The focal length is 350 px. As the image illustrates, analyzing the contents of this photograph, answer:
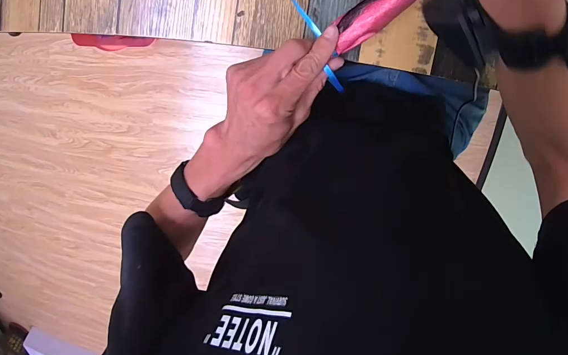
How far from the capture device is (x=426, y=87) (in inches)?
19.78

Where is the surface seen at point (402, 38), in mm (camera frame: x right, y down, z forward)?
(115, -134, 303)

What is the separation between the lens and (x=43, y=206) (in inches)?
52.61

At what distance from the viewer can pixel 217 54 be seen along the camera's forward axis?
102.1cm

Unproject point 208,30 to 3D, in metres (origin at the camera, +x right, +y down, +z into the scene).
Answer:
(-0.075, -0.138, 0.305)

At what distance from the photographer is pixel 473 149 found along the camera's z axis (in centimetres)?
114.9

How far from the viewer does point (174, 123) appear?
3.716 ft

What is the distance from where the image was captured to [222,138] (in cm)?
32.4

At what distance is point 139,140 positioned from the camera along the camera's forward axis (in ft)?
3.845

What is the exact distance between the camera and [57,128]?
3.776ft

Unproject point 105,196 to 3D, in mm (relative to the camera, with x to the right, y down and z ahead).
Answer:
(-753, 102, 1319)

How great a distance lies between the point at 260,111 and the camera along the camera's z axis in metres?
0.264
